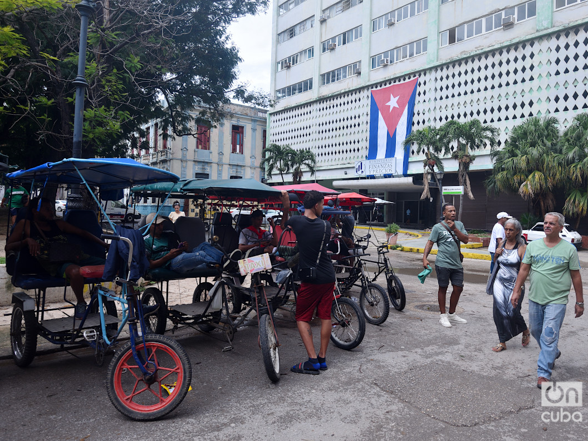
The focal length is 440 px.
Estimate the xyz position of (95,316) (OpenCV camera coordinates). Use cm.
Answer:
(-228, 110, 497)

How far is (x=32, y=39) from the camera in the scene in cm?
1031

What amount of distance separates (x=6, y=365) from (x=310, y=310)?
3655 mm

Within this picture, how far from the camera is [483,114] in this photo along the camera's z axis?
29.5m

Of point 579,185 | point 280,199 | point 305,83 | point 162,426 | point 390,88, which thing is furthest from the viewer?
point 305,83

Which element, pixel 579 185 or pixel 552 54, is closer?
pixel 579 185

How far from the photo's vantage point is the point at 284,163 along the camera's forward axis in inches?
1641

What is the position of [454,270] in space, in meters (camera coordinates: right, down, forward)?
(2.52, 0.78, 6.91)

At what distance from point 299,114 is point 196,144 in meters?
11.0

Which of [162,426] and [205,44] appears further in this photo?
[205,44]

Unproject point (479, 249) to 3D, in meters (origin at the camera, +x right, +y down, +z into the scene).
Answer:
(9.27, 1.46, 21.93)

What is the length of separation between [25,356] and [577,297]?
6071mm

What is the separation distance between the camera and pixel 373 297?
7.18m

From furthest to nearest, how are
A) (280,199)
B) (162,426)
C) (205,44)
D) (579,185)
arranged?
(579,185) > (205,44) > (280,199) > (162,426)

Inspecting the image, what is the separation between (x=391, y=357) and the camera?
5.48 m

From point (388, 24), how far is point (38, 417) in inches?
1472

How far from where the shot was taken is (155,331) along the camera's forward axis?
237 inches

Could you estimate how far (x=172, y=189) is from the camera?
6.41 meters

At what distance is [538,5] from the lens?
25.9m

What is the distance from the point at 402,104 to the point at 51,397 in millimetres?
33723

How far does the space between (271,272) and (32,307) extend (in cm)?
361

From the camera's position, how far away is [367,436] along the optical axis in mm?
3512

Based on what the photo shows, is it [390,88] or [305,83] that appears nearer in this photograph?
[390,88]
